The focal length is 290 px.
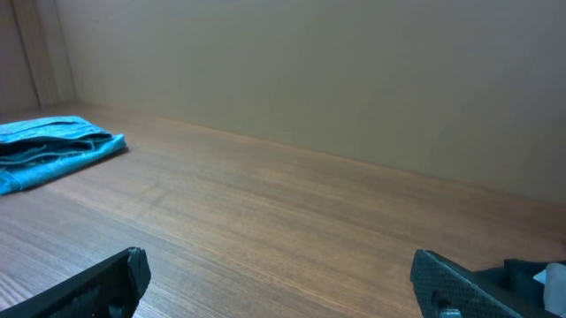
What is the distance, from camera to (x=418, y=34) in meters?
0.497

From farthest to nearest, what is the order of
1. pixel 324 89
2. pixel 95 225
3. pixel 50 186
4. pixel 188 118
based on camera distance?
pixel 188 118
pixel 324 89
pixel 50 186
pixel 95 225

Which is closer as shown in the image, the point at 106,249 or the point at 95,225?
the point at 106,249

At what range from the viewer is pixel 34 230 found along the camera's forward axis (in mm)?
368

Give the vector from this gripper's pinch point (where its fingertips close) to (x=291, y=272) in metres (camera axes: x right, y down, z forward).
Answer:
(0.013, 0.099, 0.239)

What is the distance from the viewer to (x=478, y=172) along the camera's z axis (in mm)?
541

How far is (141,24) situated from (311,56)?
45.7 centimetres

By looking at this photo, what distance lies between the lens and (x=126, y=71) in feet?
2.634

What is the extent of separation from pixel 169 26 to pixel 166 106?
209 mm

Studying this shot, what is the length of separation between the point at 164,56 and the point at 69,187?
1.354 feet

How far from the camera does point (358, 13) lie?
0.522 m

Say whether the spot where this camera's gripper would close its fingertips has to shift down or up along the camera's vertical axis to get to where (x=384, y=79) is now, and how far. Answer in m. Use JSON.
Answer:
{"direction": "up", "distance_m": 0.185}

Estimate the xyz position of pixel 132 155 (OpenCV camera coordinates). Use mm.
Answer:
(-301, -4, 580)

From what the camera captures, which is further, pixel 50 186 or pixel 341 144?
pixel 341 144

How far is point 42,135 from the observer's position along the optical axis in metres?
0.504

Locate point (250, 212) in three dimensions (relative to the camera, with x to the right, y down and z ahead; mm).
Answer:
(-45, 82, 433)

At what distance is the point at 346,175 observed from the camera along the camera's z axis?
1.850 ft

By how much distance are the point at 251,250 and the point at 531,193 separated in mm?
521

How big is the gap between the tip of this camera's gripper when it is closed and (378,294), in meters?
0.268

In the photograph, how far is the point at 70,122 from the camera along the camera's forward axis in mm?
609

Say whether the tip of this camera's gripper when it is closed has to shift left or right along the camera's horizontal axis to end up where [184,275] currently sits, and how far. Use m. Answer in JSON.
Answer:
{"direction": "left", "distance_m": 0.107}

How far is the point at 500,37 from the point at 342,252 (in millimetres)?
425

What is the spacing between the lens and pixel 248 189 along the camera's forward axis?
494 millimetres

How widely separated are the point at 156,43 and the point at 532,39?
30.32 inches

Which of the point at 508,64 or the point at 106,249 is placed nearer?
the point at 106,249

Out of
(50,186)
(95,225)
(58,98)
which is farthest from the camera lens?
(58,98)

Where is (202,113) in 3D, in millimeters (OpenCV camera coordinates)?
(-202, -116, 749)
